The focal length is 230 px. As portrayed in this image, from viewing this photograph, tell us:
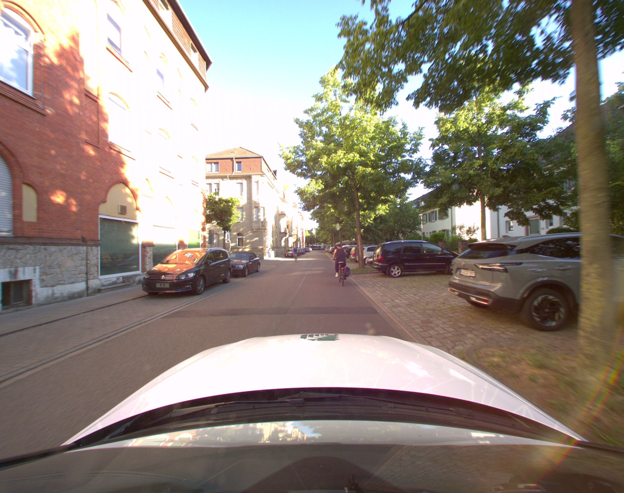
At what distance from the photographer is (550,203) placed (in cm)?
1096

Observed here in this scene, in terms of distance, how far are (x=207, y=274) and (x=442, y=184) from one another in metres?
11.2

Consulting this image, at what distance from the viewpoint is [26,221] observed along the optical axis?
6.19 metres

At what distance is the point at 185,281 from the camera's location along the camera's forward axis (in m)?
7.72

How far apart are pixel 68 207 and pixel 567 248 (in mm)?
12655

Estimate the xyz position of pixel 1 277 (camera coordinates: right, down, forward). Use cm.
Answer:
(-758, 78, 562)

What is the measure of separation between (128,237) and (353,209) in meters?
42.3

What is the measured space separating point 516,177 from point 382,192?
6.51 meters

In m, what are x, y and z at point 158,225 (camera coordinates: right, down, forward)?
(-7.88, -0.99, 11.66)

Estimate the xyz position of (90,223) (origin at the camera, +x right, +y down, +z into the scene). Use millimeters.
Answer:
(-7881, -741, 8160)

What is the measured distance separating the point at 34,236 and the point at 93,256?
198 cm

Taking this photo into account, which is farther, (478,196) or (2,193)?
(478,196)

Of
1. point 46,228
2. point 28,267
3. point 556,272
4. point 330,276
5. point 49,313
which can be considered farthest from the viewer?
point 330,276

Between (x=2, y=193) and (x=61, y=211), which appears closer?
(x=2, y=193)

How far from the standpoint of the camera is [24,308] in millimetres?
6004

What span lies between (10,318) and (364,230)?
106 ft

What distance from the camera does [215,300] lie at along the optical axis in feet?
23.6

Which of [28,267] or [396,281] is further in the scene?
[396,281]

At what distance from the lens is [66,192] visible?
7117 mm

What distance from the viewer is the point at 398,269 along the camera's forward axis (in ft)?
36.9

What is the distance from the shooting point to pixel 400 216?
76.3 ft

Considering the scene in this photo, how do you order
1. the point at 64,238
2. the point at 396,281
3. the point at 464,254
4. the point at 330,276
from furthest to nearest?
the point at 330,276
the point at 396,281
the point at 64,238
the point at 464,254

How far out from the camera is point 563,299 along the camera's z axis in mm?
4016
